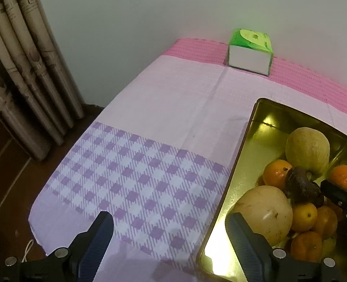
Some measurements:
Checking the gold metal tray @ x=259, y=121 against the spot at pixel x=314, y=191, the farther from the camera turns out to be the gold metal tray @ x=259, y=121.
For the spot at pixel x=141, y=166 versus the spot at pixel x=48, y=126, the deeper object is the spot at pixel x=48, y=126.
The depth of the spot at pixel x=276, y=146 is 0.246 m.
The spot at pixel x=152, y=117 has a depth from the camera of 0.297 m.
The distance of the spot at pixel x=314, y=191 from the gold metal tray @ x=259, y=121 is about 0.150 m.
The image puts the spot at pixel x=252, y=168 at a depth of 0.228 m.
